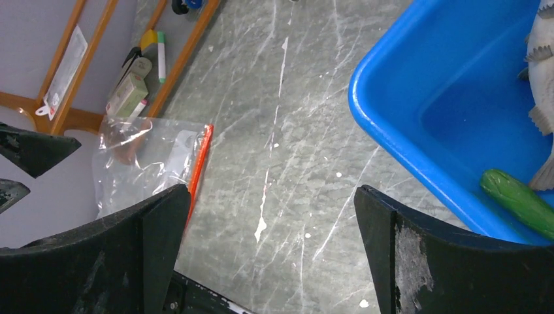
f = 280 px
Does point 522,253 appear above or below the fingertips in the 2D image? below
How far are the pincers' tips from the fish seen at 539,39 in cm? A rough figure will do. ~28 centimetres
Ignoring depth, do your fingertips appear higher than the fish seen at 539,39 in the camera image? no
